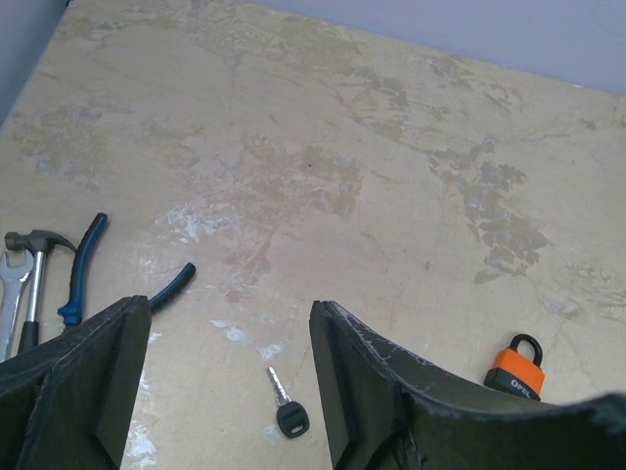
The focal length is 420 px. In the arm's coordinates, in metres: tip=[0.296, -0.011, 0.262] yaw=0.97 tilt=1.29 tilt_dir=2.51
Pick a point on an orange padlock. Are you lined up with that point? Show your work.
Orange padlock: at (514, 377)
Where the gripper would land, going straight down: (206, 387)
Offset right in the image ≈ 0.285 m
Offset up in the image ≈ 0.011 m
Image right, in the arm's axes = (cos(yaw), sin(yaw)) = (cos(0.97), sin(0.97)) = (0.565, 0.825)
Image up, in the arm's axes = (-sin(yaw), cos(yaw)) = (-0.825, 0.565)
Move = offset right × image right + offset up × image up = 0.285 × (0.565, 0.825) + 0.011 × (-0.825, 0.565) = (0.152, 0.241) m
Target = tip + move = (0.296, -0.011) + (0.152, 0.241) = (0.448, 0.230) m
Length of the move = √(0.152² + 0.241²) = 0.285 m
Lined up (within 0.02 m)? 0.285 ≥ 0.02, so no
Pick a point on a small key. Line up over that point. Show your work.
Small key: at (292, 418)
Where the gripper would land, going straight down: (206, 387)
Offset right in the image ≈ 0.076 m
Offset up in the image ≈ -0.024 m
Image right, in the arm's axes = (cos(yaw), sin(yaw)) = (cos(0.97), sin(0.97)) = (0.565, 0.825)
Image up, in the arm's axes = (-sin(yaw), cos(yaw)) = (-0.825, 0.565)
Move = offset right × image right + offset up × image up = 0.076 × (0.565, 0.825) + (-0.024) × (-0.825, 0.565) = (0.063, 0.049) m
Target = tip + move = (0.296, -0.011) + (0.063, 0.049) = (0.359, 0.038) m
Length of the move = √(0.063² + 0.049²) = 0.080 m
Lined up already (within 0.02 m)? 0.080 ≥ 0.02, so no
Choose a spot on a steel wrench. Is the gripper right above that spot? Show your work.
Steel wrench: at (13, 274)
Where the gripper would land, going straight down: (206, 387)
Offset right in the image ≈ -0.182 m
Offset up in the image ≈ 0.092 m
Image right, in the arm's axes = (cos(yaw), sin(yaw)) = (cos(0.97), sin(0.97)) = (0.565, 0.825)
Image up, in the arm's axes = (-sin(yaw), cos(yaw)) = (-0.825, 0.565)
Move = offset right × image right + offset up × image up = -0.182 × (0.565, 0.825) + 0.092 × (-0.825, 0.565) = (-0.179, -0.098) m
Target = tip + move = (0.296, -0.011) + (-0.179, -0.098) = (0.117, -0.109) m
Length of the move = √((-0.179)² + (-0.098)²) = 0.204 m
Lined up (within 0.02 m)? 0.204 ≥ 0.02, so no
